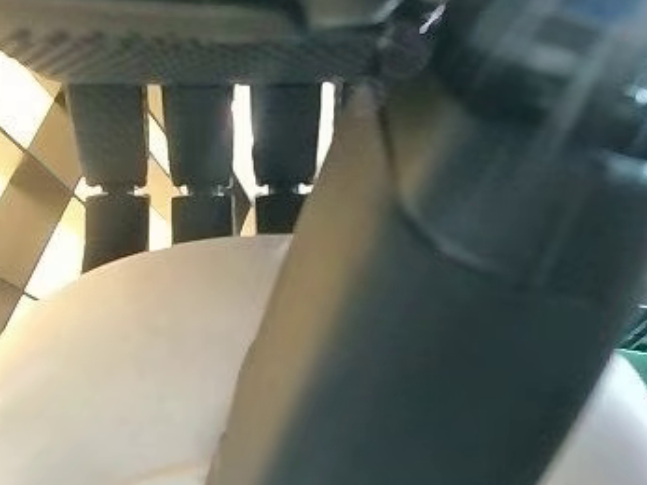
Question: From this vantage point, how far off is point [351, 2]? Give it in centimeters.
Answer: ~6.2 centimeters

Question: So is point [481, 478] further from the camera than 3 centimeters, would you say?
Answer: Yes

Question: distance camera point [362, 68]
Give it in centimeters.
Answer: ~7.1 centimeters

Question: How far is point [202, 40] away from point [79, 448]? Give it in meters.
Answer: ~0.079 meters

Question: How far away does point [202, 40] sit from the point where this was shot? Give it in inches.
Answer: ~2.6 inches

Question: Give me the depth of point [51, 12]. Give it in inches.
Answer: ~2.3 inches

